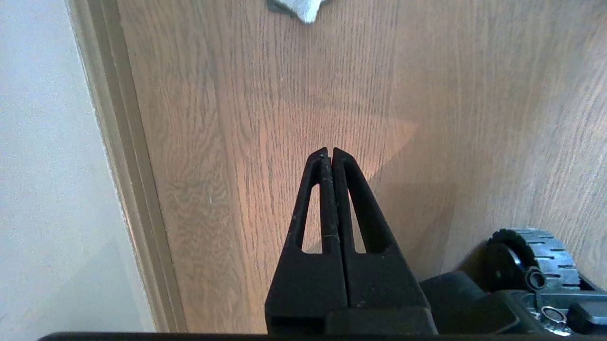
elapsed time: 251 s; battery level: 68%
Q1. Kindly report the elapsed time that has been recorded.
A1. The recorded elapsed time is 251 s.

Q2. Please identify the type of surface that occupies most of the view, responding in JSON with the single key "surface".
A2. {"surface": "brown wood-grain floor"}

Q3. How far away does the white wall located at <42, 141> sit from the point where this was shot in centimeters? Digits only.
A3. 30.5

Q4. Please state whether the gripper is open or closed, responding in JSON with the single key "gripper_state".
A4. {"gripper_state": "closed"}

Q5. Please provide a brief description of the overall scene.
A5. The photograph looks down at a brown wood-grain floor, with a pale wall and its skirting board along the left side. A black two-fingered gripper extends upward from the bottom edge, and a dark wheel with a ridged grey tread is visible at the lower right. A small, pale object is partly visible at the top edge.

Q6. nearer the camera? the brown wood-grain plank floor located at <266, 94> or pixel <434, 256>
A6. brown wood-grain plank floor located at <266, 94>

